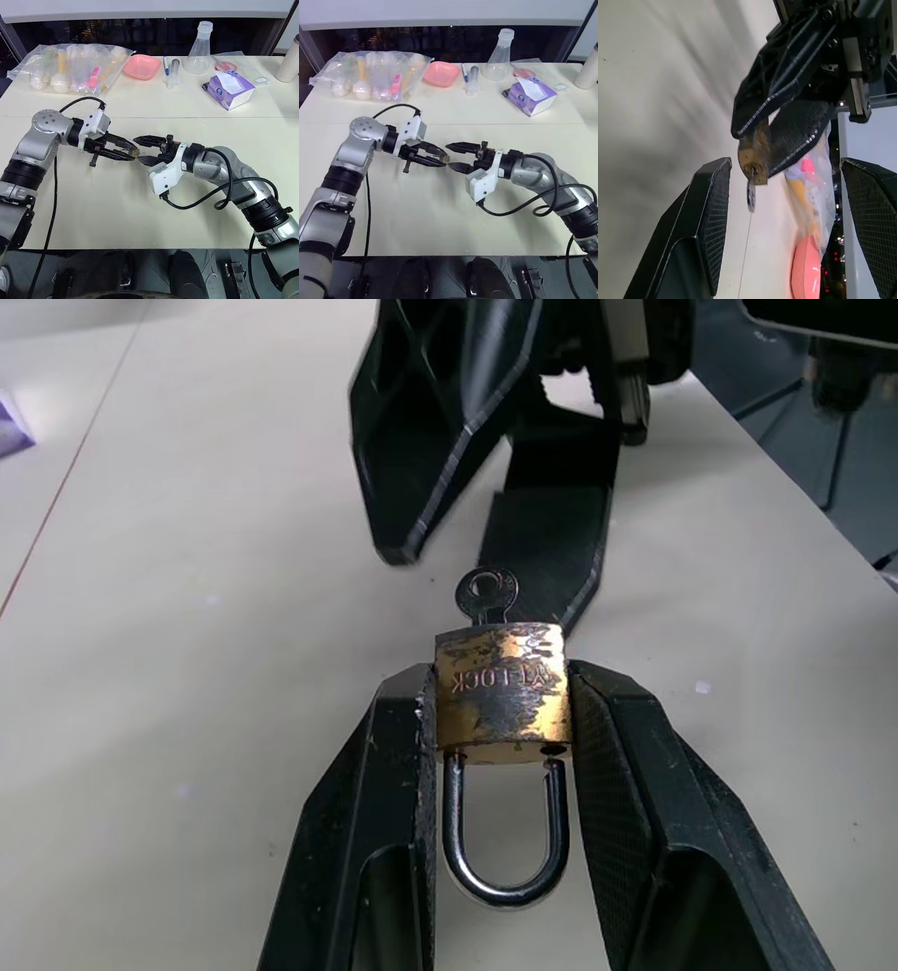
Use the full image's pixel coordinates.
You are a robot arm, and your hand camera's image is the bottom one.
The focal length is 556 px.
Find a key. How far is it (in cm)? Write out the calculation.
Pixel: (487, 592)
Edges: (454, 596), (517, 596)
Size in the image = 517 - 454 = 63 px
True size ≈ 1.2 cm
Depth = focal length · true size / size in the image = 556 · 1.2 / 63 = 10.6 cm
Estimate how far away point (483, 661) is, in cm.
9.4
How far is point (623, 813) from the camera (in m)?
0.067
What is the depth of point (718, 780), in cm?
6.7
